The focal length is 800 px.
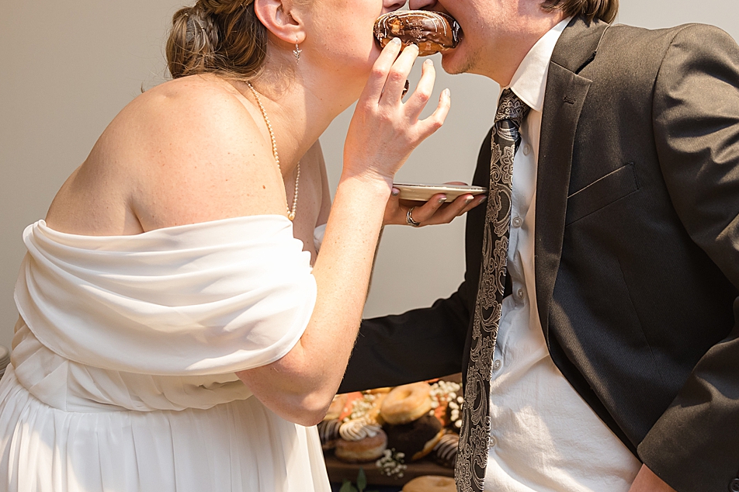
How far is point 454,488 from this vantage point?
237 centimetres

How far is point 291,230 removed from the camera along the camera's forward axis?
1.36m

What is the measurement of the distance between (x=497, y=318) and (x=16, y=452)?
2.99 ft

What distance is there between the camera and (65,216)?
1.48 m

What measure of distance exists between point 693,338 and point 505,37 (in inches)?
28.6

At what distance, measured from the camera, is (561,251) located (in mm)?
1495

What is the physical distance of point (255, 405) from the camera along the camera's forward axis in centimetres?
164

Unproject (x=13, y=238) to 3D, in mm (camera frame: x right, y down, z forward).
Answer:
(-1481, -35, 3513)

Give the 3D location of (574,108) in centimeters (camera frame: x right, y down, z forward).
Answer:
(38, -26, 145)

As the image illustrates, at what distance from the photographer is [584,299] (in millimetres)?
1484

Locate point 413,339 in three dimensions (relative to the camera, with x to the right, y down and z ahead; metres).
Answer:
(0.11, 0.23, 1.98)

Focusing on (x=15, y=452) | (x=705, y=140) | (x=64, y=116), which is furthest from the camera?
(x=64, y=116)

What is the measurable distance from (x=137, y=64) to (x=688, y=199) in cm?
254

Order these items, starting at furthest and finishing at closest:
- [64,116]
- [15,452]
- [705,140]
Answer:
1. [64,116]
2. [15,452]
3. [705,140]

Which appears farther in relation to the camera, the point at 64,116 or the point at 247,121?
the point at 64,116

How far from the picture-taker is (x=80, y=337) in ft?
4.77

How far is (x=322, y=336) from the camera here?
1.34 metres

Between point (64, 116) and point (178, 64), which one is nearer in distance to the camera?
point (178, 64)

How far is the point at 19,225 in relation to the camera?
3490 millimetres

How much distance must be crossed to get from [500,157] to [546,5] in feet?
1.18

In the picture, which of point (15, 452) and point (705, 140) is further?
point (15, 452)

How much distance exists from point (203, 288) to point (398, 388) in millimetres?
1471

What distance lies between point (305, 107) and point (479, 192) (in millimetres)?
402
